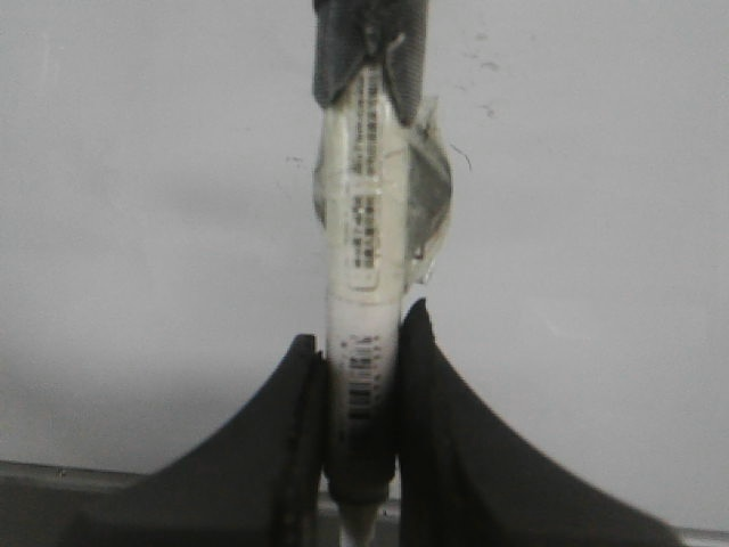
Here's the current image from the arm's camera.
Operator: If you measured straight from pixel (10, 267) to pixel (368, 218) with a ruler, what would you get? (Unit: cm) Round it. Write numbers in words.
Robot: Twenty-six centimetres
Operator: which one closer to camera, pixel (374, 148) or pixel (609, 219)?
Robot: Pixel (374, 148)
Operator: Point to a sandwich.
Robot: Not in view
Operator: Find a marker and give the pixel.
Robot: (365, 262)
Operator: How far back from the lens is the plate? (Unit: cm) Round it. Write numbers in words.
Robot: Not visible
